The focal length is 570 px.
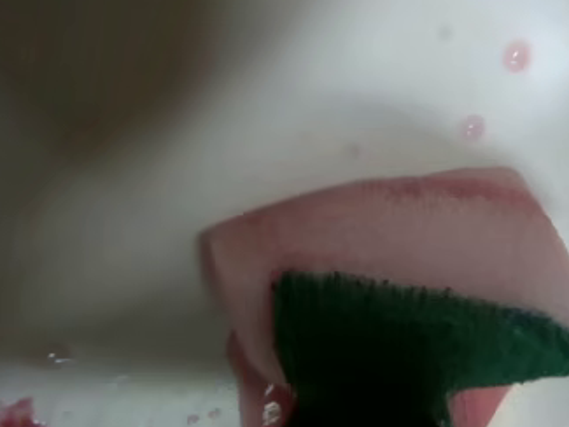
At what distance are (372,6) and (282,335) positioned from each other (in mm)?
47

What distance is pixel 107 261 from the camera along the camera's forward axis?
77 millimetres

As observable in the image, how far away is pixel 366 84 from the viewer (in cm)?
7.1

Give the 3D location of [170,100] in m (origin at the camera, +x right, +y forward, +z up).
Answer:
(-0.013, 0.067, 0.013)

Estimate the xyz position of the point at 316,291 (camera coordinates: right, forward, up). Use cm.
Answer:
(0.5, 8.2, -1.1)

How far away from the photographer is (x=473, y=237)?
8.4 cm

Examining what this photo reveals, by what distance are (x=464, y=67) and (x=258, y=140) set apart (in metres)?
0.03

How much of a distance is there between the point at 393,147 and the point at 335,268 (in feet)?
0.06

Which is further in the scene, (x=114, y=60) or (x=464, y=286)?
(x=464, y=286)

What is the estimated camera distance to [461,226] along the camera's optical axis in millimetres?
83

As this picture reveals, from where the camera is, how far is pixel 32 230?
7.2cm

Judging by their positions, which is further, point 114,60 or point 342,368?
point 342,368

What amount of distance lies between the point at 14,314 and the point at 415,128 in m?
0.06

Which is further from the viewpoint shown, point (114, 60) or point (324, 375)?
point (324, 375)

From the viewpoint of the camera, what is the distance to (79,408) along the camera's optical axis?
8.8 centimetres

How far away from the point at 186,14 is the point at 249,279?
0.120 feet

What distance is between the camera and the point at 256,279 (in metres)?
0.08

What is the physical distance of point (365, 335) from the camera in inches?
3.27

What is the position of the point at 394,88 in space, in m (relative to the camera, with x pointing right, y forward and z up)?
(0.014, 0.072, 0.016)

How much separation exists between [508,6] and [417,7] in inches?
0.48

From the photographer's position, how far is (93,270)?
77mm
